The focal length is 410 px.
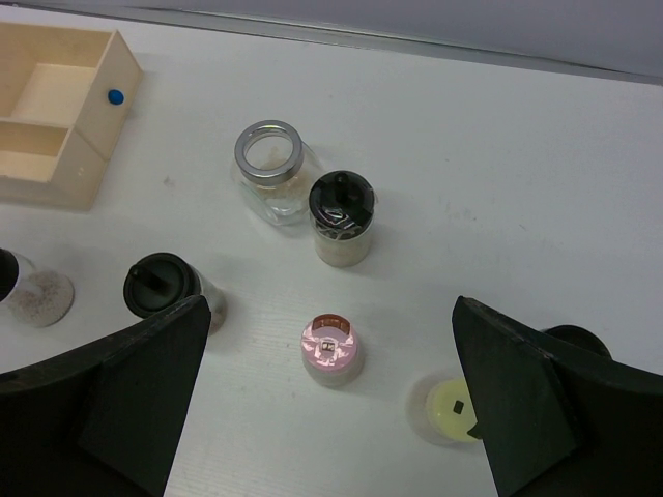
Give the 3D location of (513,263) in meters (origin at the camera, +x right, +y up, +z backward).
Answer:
(0.208, -0.019, -0.457)

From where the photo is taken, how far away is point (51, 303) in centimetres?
43.2

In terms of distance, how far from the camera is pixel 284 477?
15.35 inches

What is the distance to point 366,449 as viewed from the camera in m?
0.396

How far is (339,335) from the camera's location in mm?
333

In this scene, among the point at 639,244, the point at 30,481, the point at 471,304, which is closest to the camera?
the point at 30,481

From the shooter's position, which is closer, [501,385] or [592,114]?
[501,385]

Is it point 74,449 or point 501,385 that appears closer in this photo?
point 74,449

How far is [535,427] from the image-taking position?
86 millimetres

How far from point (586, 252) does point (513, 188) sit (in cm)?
10.8

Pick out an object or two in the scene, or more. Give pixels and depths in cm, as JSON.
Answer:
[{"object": "pink-capped jar", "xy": [333, 350], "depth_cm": 32.9}, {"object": "yellow-green-capped jar", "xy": [453, 406], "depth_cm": 31.2}]

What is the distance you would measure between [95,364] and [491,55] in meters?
0.641

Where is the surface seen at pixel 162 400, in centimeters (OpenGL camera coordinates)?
(-4.6, -4.2, -11.2)

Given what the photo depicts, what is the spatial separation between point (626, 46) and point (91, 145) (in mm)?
702

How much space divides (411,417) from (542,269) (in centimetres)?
21.8

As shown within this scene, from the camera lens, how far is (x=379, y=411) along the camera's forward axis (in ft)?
1.338

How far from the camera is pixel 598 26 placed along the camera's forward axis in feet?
1.716

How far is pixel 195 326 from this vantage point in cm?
13.7
